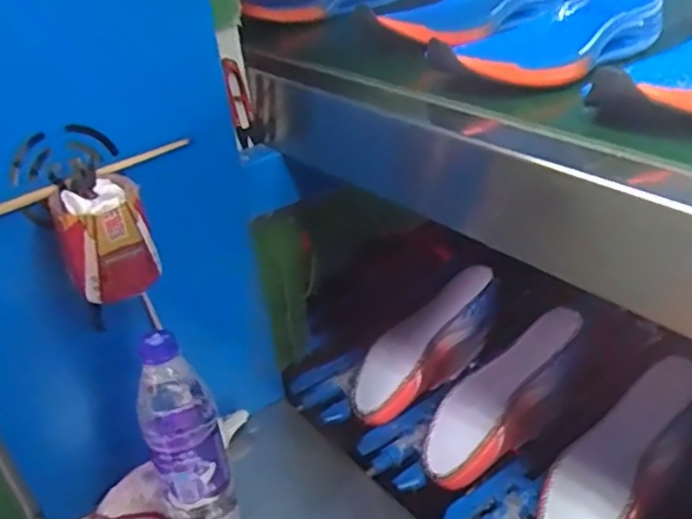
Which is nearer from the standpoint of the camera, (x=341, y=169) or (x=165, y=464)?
(x=165, y=464)

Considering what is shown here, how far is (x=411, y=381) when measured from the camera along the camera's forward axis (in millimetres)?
789

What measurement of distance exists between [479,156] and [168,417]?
0.40m

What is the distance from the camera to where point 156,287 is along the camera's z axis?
682 millimetres

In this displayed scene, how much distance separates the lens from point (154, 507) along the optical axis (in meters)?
0.67

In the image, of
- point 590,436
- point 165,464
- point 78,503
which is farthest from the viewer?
point 78,503

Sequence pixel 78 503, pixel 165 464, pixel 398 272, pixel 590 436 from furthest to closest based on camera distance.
pixel 398 272, pixel 78 503, pixel 590 436, pixel 165 464

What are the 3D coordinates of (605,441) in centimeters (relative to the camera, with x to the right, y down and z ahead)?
(26.4, 18.5, 66.5)

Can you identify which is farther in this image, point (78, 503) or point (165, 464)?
point (78, 503)

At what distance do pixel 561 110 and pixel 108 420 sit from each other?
1.825 ft

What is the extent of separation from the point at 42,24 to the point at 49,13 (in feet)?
0.09

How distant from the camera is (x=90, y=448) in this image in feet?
2.41

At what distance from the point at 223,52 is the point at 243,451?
440mm

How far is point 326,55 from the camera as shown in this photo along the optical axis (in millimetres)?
789

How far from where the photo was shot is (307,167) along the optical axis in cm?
72.2

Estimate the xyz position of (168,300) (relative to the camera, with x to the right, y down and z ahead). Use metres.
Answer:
(-0.181, 0.042, 0.692)

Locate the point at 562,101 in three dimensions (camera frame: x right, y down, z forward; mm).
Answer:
(172, -125, 522)

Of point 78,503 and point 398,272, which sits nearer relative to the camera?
point 78,503

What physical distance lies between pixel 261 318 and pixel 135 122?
29.6 cm

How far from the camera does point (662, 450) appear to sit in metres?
0.65

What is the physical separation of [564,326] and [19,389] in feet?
1.95

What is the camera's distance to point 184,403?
59.1 cm

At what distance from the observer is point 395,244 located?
1.03 m
